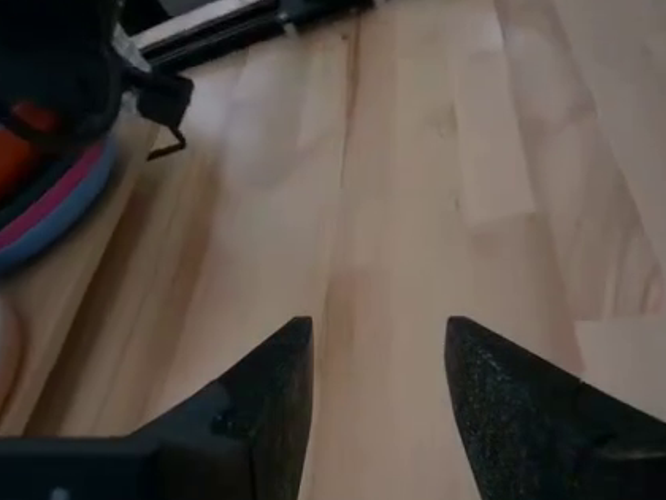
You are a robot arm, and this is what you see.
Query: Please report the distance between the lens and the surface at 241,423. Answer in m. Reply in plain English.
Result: From where the picture was taken, the surface at 241,423 is about 0.063 m away.
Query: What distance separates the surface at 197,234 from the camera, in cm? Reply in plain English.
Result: Seen from the camera, the surface at 197,234 lies at a depth of 43.4 cm.
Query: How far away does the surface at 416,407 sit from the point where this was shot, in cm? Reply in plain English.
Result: The distance between the lens and the surface at 416,407 is 26.6 cm.
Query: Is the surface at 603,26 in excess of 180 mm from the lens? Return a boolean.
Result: true
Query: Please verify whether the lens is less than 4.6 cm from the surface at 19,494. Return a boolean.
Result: true
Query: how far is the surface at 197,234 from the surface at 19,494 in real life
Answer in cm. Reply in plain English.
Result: Between the surface at 19,494 and the surface at 197,234, the distance is 41.0 cm.
